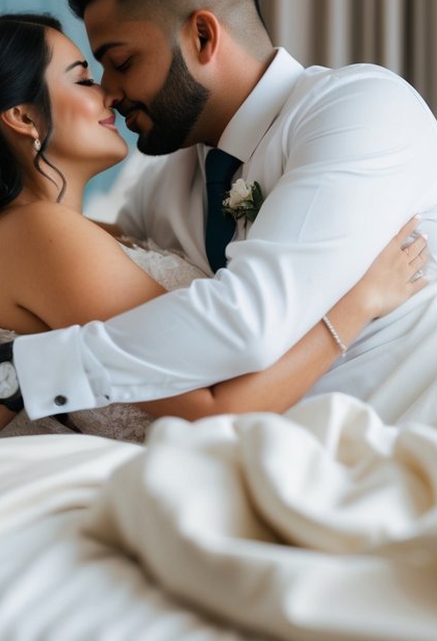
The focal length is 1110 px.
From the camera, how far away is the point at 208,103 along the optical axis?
2.12 m

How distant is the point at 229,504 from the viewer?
100 centimetres

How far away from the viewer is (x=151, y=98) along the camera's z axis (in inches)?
82.7

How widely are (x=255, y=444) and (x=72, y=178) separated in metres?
1.04

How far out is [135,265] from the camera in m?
1.73

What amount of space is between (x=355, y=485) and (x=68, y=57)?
112cm

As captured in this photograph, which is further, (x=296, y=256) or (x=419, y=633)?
(x=296, y=256)

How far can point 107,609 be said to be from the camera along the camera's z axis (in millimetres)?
949

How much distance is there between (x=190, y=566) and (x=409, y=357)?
0.95 metres

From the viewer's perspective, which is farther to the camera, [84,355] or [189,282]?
[189,282]

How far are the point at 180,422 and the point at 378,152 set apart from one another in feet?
2.65

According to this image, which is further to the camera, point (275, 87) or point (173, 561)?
point (275, 87)

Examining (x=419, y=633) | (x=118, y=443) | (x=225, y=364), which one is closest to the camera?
(x=419, y=633)

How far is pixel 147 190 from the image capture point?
239 cm

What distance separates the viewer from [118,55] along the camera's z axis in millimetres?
2083

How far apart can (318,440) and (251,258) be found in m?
0.53

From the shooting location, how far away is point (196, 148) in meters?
2.30

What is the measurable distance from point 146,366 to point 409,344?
49cm

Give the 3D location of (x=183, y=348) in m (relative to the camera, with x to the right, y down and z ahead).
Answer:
(-0.05, 0.04, 1.56)

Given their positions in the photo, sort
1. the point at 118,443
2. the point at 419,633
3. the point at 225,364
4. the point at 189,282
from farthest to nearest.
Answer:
the point at 189,282
the point at 225,364
the point at 118,443
the point at 419,633

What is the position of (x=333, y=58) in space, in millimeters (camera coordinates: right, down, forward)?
(401, -912, 3857)

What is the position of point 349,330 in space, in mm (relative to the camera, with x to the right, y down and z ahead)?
(199, 14, 1730)

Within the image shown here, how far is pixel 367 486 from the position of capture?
103 cm
